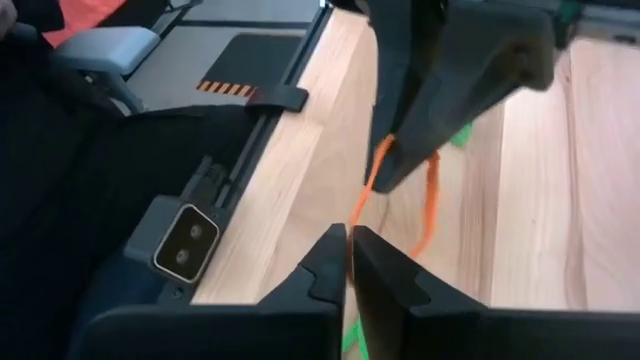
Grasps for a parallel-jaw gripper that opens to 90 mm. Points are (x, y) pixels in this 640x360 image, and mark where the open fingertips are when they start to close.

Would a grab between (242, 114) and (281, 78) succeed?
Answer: No

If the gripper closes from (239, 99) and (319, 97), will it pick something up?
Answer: Yes

